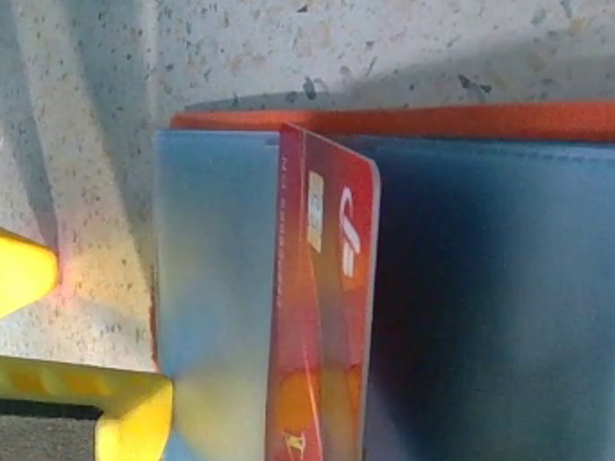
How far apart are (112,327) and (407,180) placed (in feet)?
0.45

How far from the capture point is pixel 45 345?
0.857 ft

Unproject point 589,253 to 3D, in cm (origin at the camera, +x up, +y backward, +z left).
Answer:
(-0.3, -8.0, -3.3)

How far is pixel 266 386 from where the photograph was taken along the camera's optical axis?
0.434 ft

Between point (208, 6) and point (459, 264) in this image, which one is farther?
point (208, 6)

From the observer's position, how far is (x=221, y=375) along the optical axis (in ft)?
0.49

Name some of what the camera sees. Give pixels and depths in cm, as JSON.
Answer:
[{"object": "red credit card", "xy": [327, 300], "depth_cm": 9.7}]

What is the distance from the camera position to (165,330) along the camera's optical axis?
0.17 m

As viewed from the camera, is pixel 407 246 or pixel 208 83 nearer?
pixel 407 246

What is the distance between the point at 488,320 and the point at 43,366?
9.7 centimetres

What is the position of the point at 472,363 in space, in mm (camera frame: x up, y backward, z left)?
(-18, -94, -22)

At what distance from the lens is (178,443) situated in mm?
167

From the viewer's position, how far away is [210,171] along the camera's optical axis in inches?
5.90

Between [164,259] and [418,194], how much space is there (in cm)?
8.5

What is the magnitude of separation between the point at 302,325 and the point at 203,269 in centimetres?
4.9

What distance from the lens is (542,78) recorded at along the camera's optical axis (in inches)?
3.78

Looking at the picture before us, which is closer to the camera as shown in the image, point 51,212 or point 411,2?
point 411,2

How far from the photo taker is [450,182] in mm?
98
